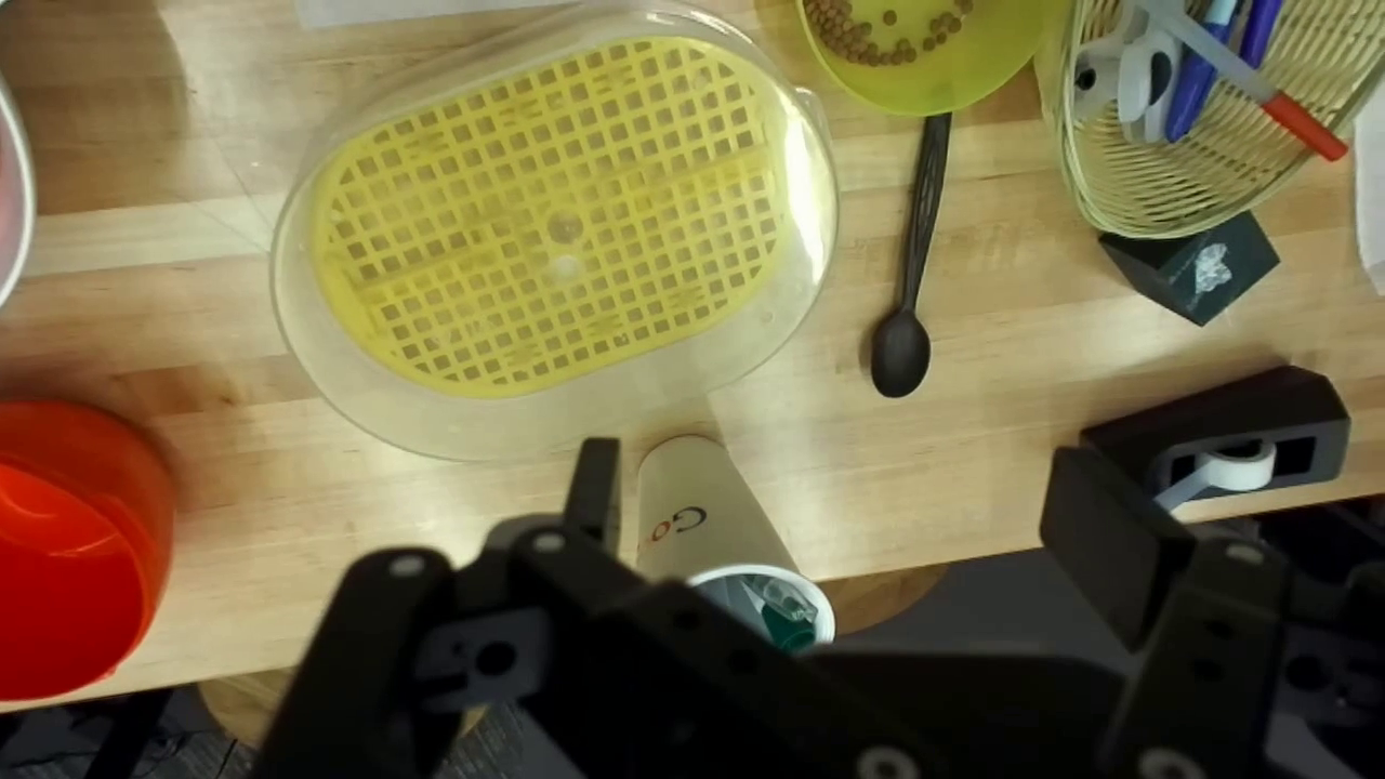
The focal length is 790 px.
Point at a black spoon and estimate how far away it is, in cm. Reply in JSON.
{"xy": [908, 292], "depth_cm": 42.9}
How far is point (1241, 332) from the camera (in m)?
0.486
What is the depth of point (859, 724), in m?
0.073
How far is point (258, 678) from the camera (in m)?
0.878
